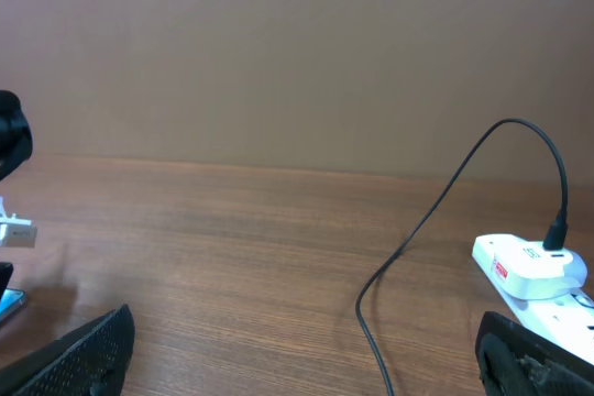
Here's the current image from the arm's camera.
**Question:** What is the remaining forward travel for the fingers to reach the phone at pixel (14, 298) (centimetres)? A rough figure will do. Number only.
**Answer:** 21

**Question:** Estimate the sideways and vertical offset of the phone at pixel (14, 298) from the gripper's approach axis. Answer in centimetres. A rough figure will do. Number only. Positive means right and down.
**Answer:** [-29, 17]

